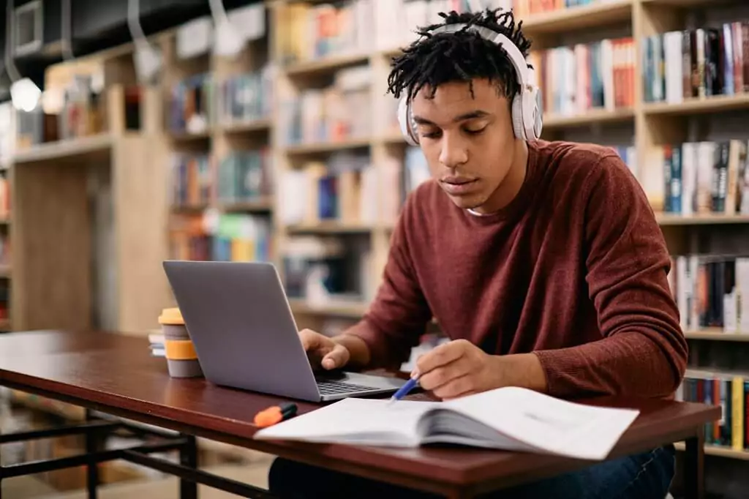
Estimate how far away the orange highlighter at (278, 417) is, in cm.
117.4
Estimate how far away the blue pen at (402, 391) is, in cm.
124.3
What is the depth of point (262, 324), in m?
1.384
